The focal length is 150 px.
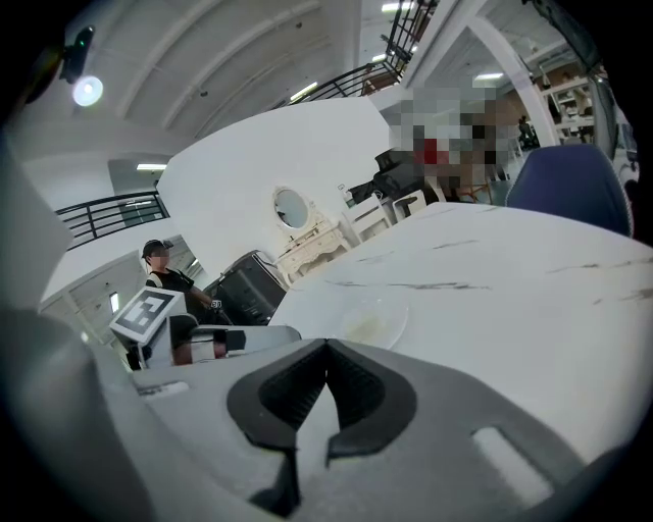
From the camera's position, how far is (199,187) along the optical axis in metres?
1.940

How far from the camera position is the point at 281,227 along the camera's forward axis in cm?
202.5

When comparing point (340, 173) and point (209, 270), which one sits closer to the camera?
point (340, 173)

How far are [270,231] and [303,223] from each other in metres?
0.483

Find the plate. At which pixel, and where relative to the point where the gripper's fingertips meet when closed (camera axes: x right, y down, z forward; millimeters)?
(368,320), offset (72, 42, 122)

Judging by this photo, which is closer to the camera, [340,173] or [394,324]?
[394,324]

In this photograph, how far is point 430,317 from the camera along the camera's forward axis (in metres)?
0.167

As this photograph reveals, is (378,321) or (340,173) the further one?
(340,173)

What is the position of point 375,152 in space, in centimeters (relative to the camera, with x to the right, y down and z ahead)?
(60.4, -134.4, 163.6)

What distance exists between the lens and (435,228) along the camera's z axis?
35.1 cm

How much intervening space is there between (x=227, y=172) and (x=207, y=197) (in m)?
0.531

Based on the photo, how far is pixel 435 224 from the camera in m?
0.367

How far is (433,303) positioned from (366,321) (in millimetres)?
102

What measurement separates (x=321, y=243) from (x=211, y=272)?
2.202 meters

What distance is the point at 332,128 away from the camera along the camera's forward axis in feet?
5.227

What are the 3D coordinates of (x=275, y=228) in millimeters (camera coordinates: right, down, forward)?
(-706, -436, 2038)

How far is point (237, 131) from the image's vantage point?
165.1 centimetres

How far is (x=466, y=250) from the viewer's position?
0.710 ft
